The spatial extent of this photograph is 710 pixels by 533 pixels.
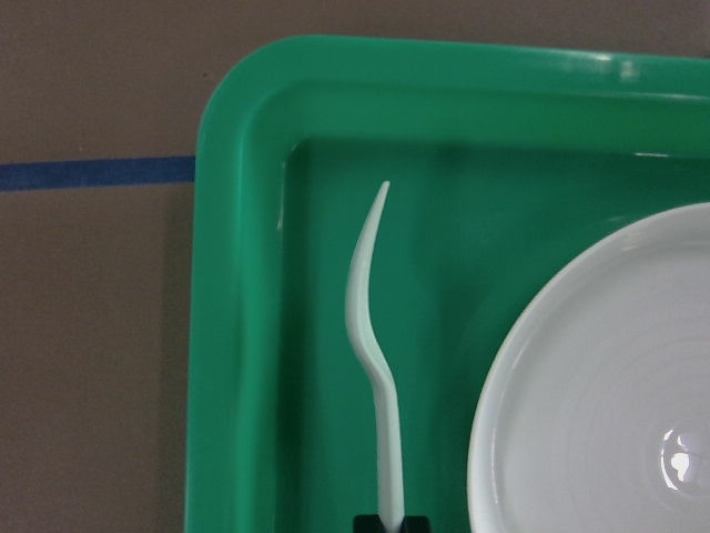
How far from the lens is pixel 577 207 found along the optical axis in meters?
0.199

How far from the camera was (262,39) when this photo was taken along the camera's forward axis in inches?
7.79

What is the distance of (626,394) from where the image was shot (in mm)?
195

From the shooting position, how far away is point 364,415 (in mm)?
194

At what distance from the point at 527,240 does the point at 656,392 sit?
0.236 ft

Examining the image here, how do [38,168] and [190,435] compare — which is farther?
[38,168]

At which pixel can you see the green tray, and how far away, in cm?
(233, 333), 16.6 cm

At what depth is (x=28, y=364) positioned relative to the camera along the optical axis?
0.628 feet

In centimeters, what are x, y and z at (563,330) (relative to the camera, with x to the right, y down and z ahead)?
(5.6, 2.3, 19.2)

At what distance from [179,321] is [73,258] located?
0.043 meters

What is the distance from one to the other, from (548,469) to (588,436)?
0.060ft

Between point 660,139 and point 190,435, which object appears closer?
point 190,435

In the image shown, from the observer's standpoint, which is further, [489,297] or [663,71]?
[489,297]

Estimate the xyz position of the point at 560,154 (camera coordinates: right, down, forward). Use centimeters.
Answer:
(5.7, -4.1, 19.7)

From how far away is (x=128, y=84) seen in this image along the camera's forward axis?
0.642 ft

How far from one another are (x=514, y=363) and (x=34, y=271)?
172mm

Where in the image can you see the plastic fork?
(355, 295)

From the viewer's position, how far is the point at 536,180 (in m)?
0.197

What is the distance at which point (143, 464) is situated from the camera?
19.4cm
